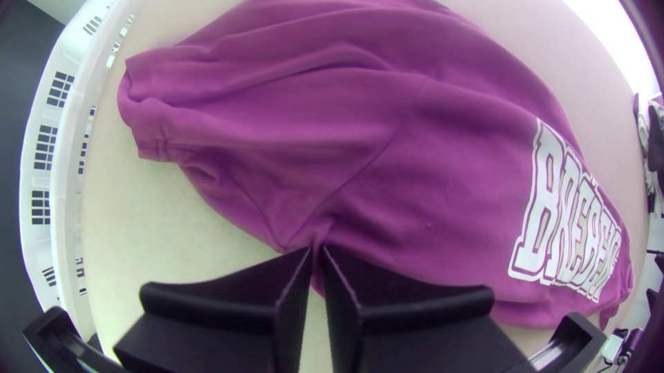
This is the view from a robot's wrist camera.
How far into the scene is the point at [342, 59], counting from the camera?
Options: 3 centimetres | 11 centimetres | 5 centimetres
11 centimetres

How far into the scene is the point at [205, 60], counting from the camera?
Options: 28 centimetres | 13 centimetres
13 centimetres

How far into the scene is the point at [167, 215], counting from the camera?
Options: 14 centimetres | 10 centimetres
14 centimetres

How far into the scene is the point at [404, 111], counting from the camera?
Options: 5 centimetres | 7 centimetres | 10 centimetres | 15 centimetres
10 centimetres

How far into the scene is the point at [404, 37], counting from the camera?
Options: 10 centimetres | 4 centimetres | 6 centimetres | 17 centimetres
10 centimetres

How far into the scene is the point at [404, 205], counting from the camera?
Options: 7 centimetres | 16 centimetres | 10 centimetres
10 centimetres

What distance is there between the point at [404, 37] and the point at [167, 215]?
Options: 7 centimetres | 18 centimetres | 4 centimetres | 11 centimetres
18 centimetres

